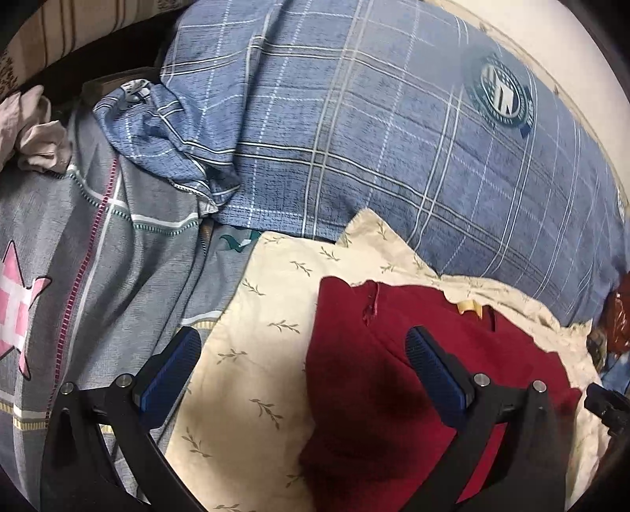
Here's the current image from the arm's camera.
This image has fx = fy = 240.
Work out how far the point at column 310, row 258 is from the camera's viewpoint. From the viewpoint of this photo, the point at column 310, row 258 is 26.8 centimeters away.
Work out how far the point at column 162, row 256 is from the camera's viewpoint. From the viewpoint of this photo, the point at column 162, row 256 is 21.8 centimeters away.
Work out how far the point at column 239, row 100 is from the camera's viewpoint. From the viewpoint of this photo, the point at column 239, row 100 is 23.7 centimeters away.
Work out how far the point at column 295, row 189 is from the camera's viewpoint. From the viewpoint of this photo, the point at column 295, row 189 is 29.5 centimeters away.
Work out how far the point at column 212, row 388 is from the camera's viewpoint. From the viewpoint of this photo, the point at column 212, row 388 is 14.4 centimeters away.
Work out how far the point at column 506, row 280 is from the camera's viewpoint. From the viewpoint of this photo, the point at column 506, row 280 is 29.1 centimeters away.
